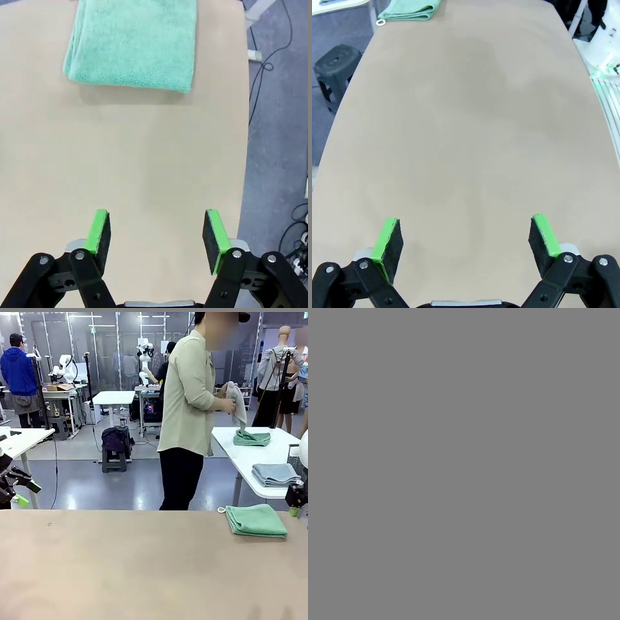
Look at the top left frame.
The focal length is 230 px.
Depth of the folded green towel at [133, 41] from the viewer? That's 293 mm.
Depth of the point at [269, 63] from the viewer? That's 1189 mm.
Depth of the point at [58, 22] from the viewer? That's 306 mm.
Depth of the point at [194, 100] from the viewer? That's 323 mm.
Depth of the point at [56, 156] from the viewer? That's 322 mm.
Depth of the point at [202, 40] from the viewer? That's 316 mm.
